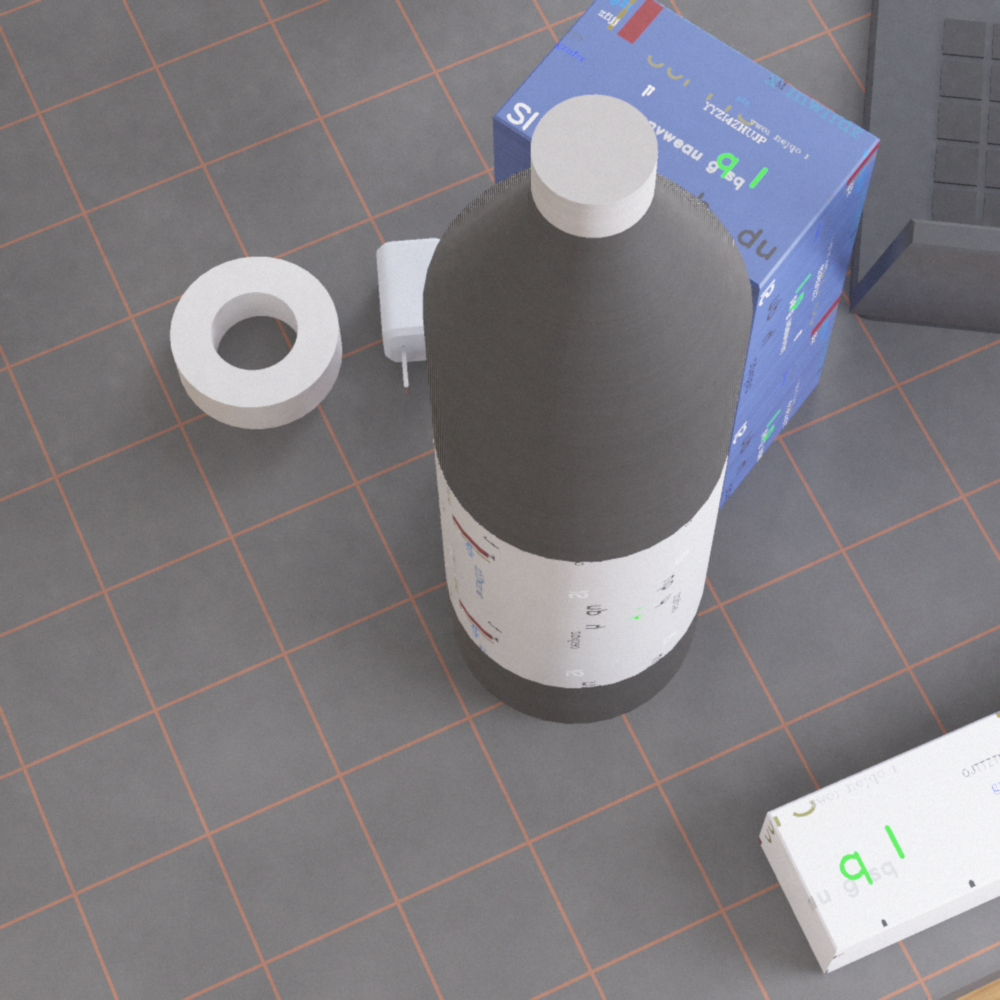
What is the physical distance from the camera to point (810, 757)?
0.831 meters

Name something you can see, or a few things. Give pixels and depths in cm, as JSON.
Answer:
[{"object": "bottle", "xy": [582, 415], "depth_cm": 61.5}]

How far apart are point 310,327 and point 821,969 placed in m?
0.291

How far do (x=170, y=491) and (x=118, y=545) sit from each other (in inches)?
1.08

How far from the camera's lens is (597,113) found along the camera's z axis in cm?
57.1

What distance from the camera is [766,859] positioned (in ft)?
2.682

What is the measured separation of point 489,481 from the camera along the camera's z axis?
0.662 meters

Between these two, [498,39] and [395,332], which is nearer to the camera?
[395,332]

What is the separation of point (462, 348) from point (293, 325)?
28.1 centimetres

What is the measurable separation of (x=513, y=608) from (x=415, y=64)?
0.941 ft

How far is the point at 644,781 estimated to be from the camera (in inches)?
32.63

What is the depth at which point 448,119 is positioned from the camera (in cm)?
93.2

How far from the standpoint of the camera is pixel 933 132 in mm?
914

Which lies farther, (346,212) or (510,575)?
(346,212)

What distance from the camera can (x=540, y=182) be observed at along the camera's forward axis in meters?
0.566

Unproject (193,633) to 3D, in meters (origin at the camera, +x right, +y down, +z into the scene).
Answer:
(-0.109, 0.047, 0.852)

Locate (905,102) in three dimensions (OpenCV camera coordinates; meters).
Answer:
(0.155, -0.152, 0.919)

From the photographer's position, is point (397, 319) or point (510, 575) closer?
point (510, 575)
